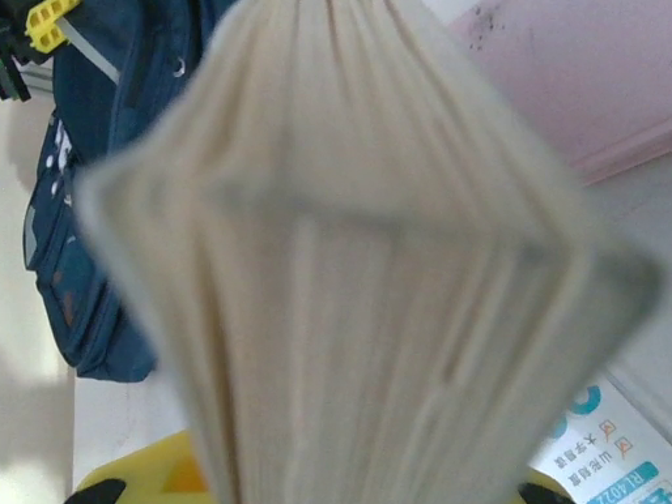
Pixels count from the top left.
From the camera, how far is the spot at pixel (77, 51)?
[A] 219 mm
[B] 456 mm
B
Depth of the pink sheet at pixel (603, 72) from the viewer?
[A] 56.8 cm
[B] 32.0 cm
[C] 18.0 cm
C
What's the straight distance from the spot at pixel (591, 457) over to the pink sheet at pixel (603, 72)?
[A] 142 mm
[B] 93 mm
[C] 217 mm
A
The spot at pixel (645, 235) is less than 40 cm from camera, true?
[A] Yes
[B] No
A
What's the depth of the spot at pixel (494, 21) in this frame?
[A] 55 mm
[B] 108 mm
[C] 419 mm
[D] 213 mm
D
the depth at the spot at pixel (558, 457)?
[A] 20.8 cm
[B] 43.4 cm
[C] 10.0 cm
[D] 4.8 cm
A
